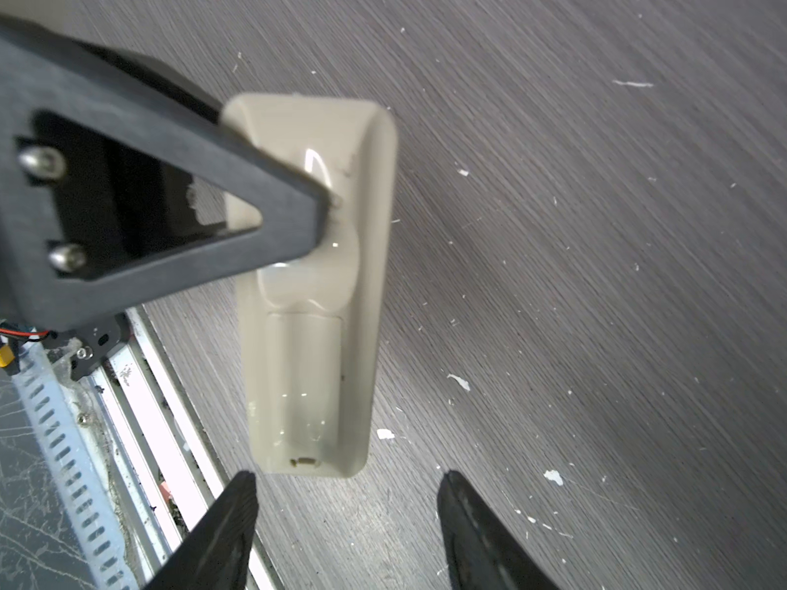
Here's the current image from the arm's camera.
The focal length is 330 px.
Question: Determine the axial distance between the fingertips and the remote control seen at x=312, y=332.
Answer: 0.02 m

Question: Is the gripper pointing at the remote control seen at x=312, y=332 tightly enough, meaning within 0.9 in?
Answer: no

